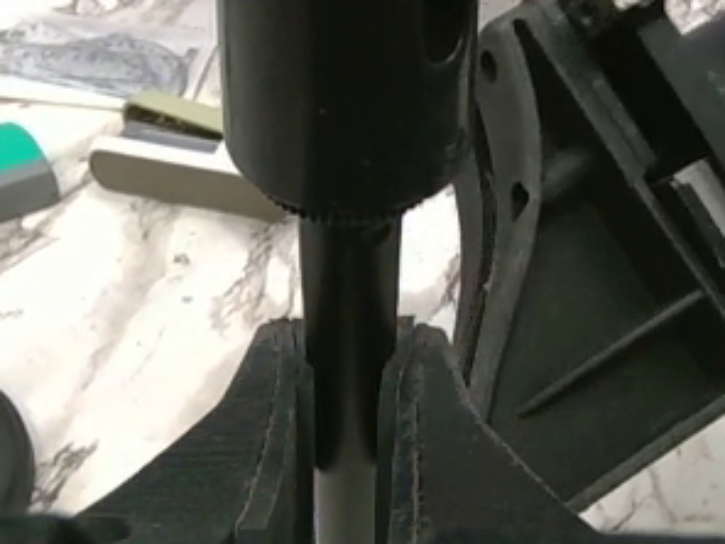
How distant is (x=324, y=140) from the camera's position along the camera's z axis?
0.293 feet

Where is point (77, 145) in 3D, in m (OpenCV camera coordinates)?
(-0.149, -0.066, 0.507)

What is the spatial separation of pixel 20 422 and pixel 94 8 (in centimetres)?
31.1

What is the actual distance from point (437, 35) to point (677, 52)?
0.459ft

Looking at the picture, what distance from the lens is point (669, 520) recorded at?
14.38 inches

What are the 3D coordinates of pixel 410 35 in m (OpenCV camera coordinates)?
(0.004, -0.021, 0.083)

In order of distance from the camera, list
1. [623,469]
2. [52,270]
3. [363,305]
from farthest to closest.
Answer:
[52,270] > [623,469] > [363,305]

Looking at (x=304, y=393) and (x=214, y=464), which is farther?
(x=304, y=393)

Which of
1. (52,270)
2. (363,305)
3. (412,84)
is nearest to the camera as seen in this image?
(412,84)

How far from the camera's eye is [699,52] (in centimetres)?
23.0

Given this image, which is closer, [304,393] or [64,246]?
[304,393]

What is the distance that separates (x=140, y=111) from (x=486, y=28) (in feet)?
1.021

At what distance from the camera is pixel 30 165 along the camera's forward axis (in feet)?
1.525

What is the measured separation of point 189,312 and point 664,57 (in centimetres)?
27.5

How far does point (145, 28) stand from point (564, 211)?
431mm

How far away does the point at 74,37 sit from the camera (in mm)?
571

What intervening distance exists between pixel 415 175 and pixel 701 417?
13.9 centimetres

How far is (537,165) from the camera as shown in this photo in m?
0.208

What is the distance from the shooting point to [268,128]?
9.1cm

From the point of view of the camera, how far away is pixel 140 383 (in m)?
0.405

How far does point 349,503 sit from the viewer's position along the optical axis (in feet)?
0.405

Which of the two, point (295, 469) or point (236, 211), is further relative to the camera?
point (236, 211)

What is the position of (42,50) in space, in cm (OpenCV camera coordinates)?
(-18.6, -12.9, 56.1)
